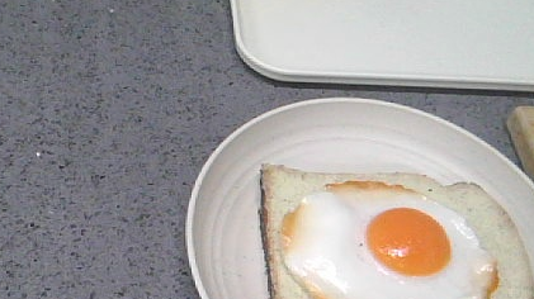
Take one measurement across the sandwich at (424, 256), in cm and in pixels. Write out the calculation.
Real span ≈ 13.5 cm
Edges: (267, 263), (526, 253)
Apparent span = sqrt((526 - 267)^2 + (263 - 253)^2) = 259 px
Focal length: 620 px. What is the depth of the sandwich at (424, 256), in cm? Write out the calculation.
Distance = focal length * real span / apparent span = 620 * 13.5 / 259 = 32.3 cm
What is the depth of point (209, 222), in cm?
31.5
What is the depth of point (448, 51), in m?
0.437
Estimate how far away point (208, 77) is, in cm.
39.6
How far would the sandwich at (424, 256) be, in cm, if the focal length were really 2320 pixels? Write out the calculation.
Distance = focal length * real span / apparent span = 2320 * 13.5 / 259 = 120.9 cm
